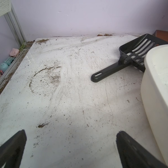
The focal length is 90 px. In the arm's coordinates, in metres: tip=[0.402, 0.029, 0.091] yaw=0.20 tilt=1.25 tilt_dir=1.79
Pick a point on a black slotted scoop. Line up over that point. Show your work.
Black slotted scoop: pixel (129, 58)
Going straight down, the gripper lands at: (76, 153)
Error right in the image ≈ 0.146 m
Error up in the image ≈ 0.183 m
Image right, in the arm's axes = (cos(yaw), sin(yaw)) = (cos(0.20), sin(0.20)) = (0.980, 0.199)
Image up, in the arm's axes = (-sin(yaw), cos(yaw)) = (-0.199, 0.980)
Move = error right × image right + error up × image up = 0.146 × (0.980, 0.199) + 0.183 × (-0.199, 0.980) = (0.107, 0.208) m
Target = tip + move = (0.402, 0.029) + (0.107, 0.208) = (0.509, 0.237) m
Distance to move = √(0.107² + 0.208²) = 0.234 m
Lined up to begin with (within 0.02 m)? 0.234 ≥ 0.02, so no
